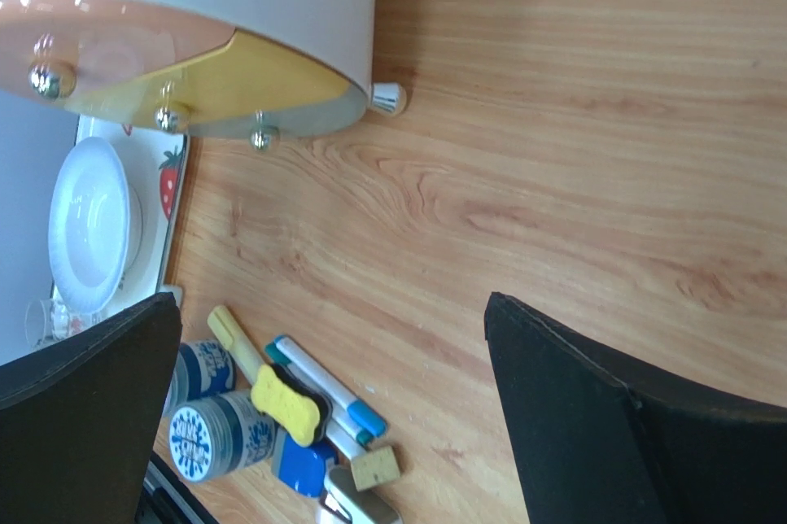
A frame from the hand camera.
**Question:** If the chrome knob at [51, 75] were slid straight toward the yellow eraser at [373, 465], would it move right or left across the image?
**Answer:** right

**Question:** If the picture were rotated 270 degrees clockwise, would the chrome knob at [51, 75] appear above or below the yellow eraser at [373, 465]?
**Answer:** below

